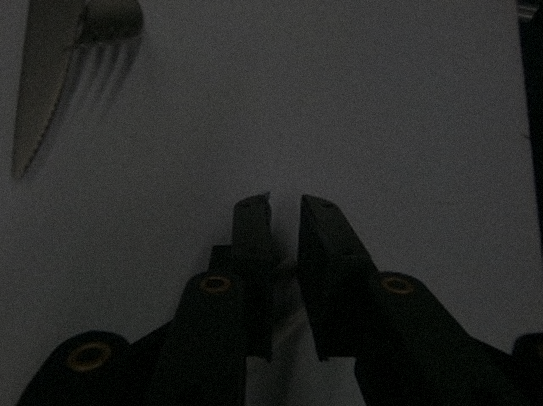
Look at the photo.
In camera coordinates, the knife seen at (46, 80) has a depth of 12.9 cm.
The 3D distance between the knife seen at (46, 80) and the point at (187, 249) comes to 8.3 cm.
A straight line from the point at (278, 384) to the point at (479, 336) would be 6.1 cm long.
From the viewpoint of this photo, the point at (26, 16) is 14.4 cm away.
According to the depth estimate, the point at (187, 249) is 11.3 cm from the camera.
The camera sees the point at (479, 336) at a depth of 11.1 cm.
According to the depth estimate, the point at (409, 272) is 11.7 cm from the camera.
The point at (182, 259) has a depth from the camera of 11.1 cm.
